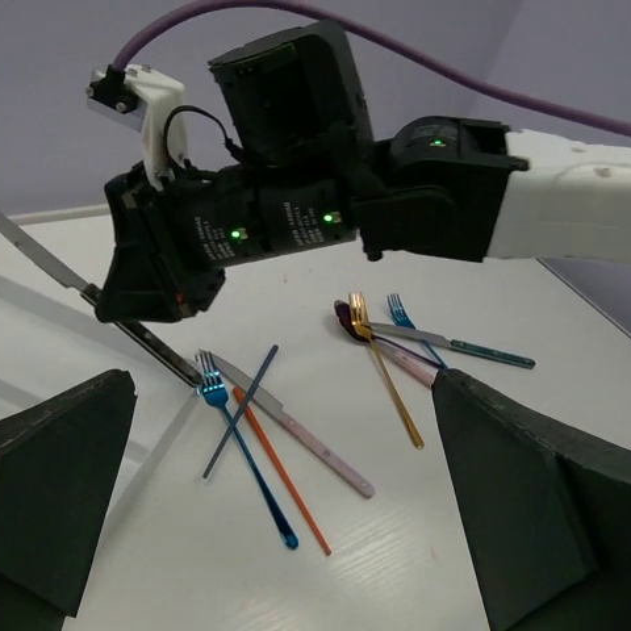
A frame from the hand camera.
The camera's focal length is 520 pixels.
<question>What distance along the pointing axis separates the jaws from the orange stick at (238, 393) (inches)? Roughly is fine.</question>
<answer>8 in in the pointing direction.</answer>
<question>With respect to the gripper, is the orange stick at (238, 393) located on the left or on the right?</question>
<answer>That's left.</answer>
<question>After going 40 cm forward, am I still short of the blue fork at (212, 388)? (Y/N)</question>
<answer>N.</answer>
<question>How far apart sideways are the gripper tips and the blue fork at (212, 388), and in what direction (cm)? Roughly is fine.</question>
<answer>Roughly 9 cm to the left for the blue fork at (212, 388).</answer>
